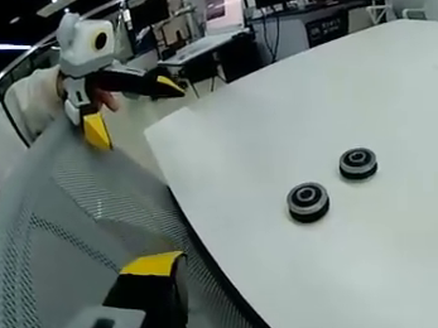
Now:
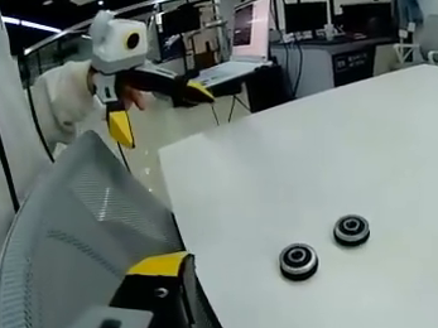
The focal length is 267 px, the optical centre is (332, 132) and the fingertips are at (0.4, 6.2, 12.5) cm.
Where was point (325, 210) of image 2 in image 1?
[325, 150]
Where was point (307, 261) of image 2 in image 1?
[317, 199]
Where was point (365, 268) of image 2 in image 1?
[376, 202]
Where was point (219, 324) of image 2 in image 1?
[229, 283]
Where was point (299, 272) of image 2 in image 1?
[310, 212]
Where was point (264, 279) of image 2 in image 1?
[274, 225]
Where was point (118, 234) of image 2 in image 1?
[108, 226]
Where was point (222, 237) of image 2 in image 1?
[222, 198]
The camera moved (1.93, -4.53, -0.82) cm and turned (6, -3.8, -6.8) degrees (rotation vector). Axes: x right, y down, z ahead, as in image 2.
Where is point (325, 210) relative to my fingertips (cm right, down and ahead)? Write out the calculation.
In image 1: (325, 150)
Lens distortion: small
Without the rotation = (325, 150) rotated by (-6, 3.8, 6.8) degrees = (339, 178)
Parallax in y = 178 - 210 = -32 px
Pixels from centre = 178 - 132 = 46 px
Depth = (focal length * move down - pixels from centre * move ahead) / parallax = (267 * (-4.53) - 46 * (-0.82)) / (-32) = (-1209.51 - (-37.72)) / (-32) = -1171.79 / (-32) = 36.6 cm
Right of the camera: about -1.1 cm
Down from the camera: about 10.9 cm
From the fingertips = (right, down, depth) - fingertips = (-1.1, 10.9, 36.6) - (0.4, 6.2, 12.5) = (-1.5, 4.7, 24.1) cm
Between the fingers? no
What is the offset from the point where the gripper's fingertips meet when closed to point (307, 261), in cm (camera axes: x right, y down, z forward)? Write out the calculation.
In image 1: (317, 199)
Lens distortion: too large to triangulate
Depth by eye: about 26.1 cm
Right of the camera: about -2.7 cm
Down from the camera: about 13.8 cm
From the fingertips = (right, down, depth) - fingertips = (-2.7, 13.8, 26.1) - (0.4, 6.2, 12.5) = (-3.1, 7.6, 13.6) cm
Between the fingers? no
